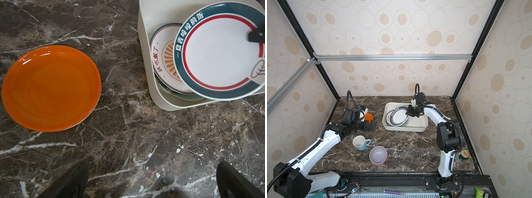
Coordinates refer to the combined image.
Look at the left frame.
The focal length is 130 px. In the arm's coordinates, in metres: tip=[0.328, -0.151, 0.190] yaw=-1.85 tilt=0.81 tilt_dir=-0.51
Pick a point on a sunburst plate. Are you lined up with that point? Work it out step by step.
Sunburst plate: pixel (164, 58)
Spot straight below the gripper: (128, 151)
Error right in the image ≈ 0.070 m
Error up in the image ≈ 0.191 m
Image right, in the arm's axes = (cos(yaw), sin(yaw)) = (cos(-1.85), sin(-1.85)) = (-0.276, -0.961)
Image up, in the arm's axes = (-sin(yaw), cos(yaw)) = (0.961, -0.276)
Move = error right × image right + error up × image up = 0.070 × (-0.276, -0.961) + 0.191 × (0.961, -0.276) = (0.164, -0.120) m
New position = tip + move = (0.328, -0.151) + (0.164, -0.120) = (0.492, -0.271) m
Length of the move = √(0.164² + (-0.120)²) = 0.203 m
Lined up (within 0.02 m)? 0.203 ≥ 0.02, so no
